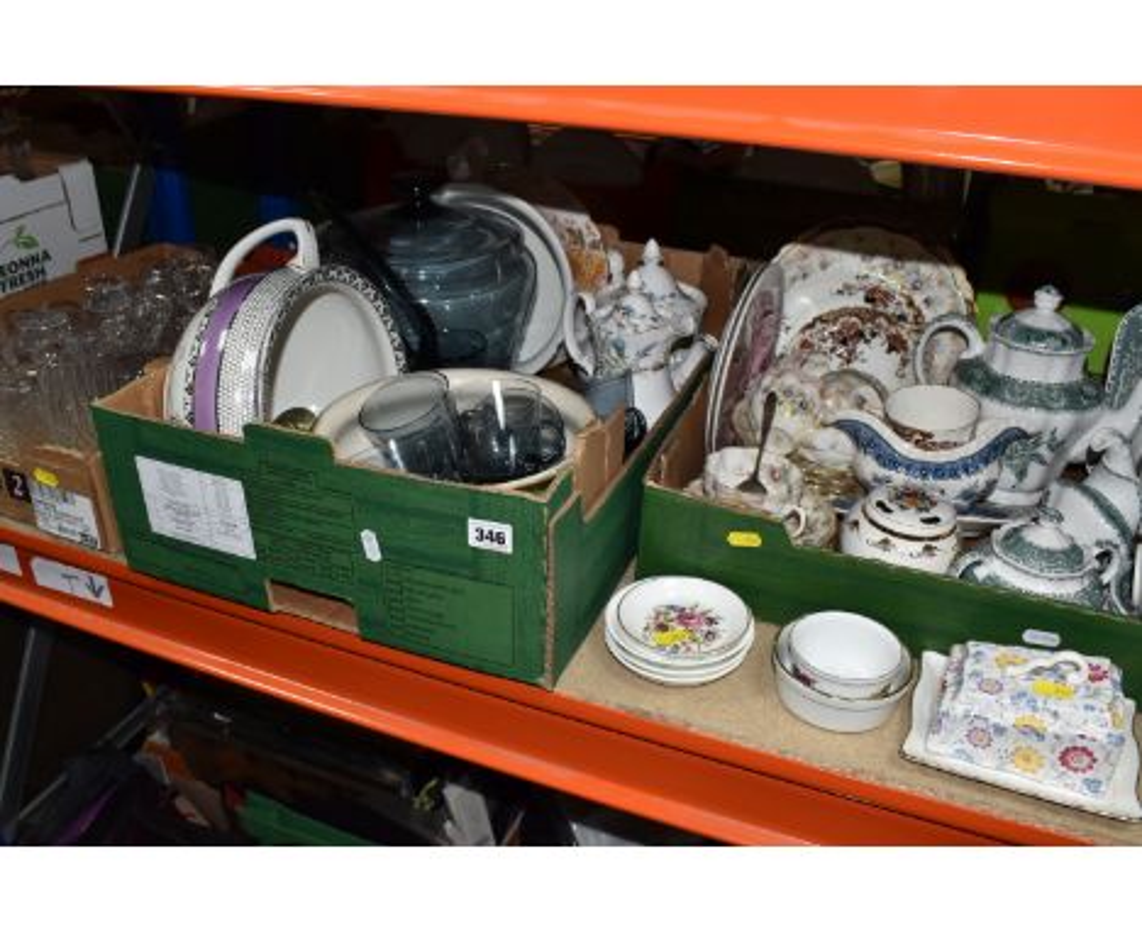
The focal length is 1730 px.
Operator: What's the distance between the gilt rimmed plate at 743,352 and the floral patterned plate at 869,276?
Robot: 0.22 metres
Operator: I need the actual distance from the green cardboard box at 386,525 to the spot at pixel 330,564, not the on-screen one.
Robot: 0.10 metres
Operator: What's the depth to the floral patterned plate at 869,276?
Robot: 1.98 metres
